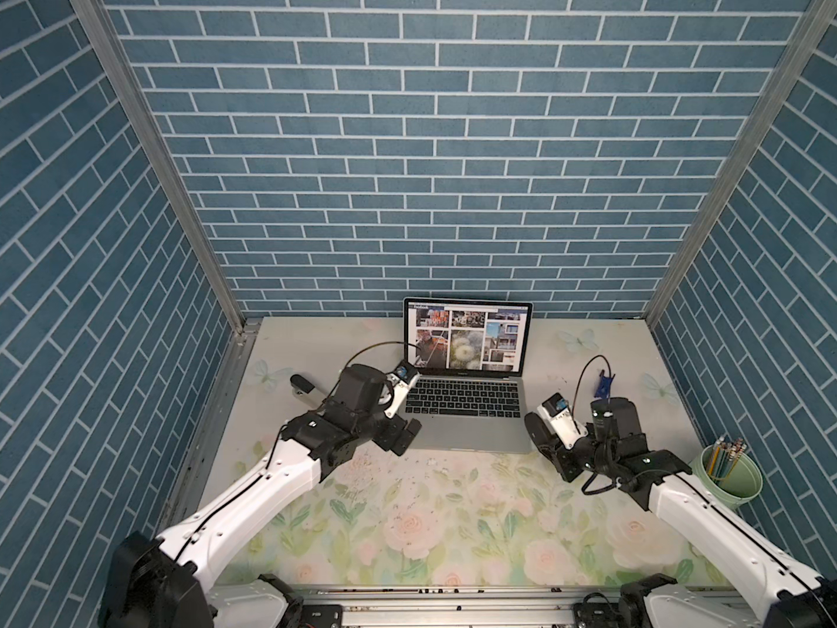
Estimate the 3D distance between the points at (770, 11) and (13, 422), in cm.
132.9
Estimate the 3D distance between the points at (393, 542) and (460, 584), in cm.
14.7
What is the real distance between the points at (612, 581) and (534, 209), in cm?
79.0
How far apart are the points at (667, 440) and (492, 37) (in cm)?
91.0
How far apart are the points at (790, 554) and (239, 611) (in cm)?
94.2
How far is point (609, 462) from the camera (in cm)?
63.7
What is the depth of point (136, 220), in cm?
83.8
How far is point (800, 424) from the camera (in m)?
0.769
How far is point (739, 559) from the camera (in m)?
0.466
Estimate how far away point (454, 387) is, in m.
1.084
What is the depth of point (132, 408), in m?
0.819
